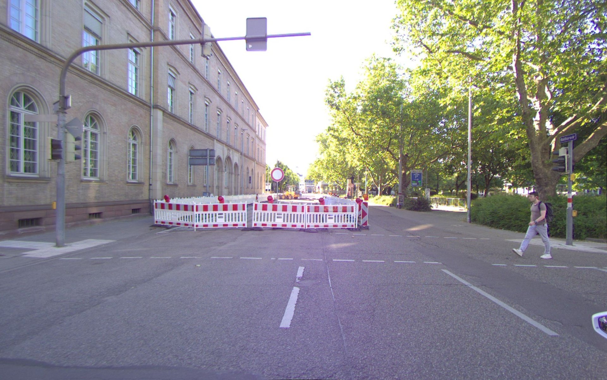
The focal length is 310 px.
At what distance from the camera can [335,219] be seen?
53.0 feet

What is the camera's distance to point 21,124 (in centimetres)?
1059

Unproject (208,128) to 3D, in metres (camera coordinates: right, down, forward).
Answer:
(-8.34, -5.29, 26.72)

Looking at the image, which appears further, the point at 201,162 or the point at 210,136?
the point at 210,136

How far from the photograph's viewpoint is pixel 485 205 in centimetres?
1593

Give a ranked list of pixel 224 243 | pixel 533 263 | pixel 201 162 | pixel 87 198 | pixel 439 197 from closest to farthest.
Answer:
pixel 533 263 < pixel 224 243 < pixel 87 198 < pixel 201 162 < pixel 439 197

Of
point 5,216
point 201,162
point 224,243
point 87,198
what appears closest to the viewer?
point 224,243

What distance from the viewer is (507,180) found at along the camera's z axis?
60.3 metres

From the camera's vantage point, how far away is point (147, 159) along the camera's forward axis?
17.4 metres

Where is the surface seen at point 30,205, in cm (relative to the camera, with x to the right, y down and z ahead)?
(-889, 42, 1005)

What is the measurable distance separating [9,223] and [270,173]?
868cm

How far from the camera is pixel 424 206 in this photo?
28.4 meters

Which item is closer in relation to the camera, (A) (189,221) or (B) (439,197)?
(A) (189,221)

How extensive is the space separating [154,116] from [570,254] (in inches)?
746

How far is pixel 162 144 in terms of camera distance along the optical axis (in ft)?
60.6

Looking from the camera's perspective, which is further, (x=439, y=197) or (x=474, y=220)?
(x=439, y=197)

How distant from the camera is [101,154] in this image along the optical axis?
1365cm

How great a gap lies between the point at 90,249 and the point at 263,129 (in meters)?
52.7

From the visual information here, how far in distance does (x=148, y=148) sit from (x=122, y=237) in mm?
8555

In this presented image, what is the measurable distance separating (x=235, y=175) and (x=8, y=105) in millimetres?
27334

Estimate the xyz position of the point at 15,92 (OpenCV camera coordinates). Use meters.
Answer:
(-9.71, -3.21, 10.43)

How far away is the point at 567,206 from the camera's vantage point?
34.2 feet

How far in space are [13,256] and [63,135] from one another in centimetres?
350
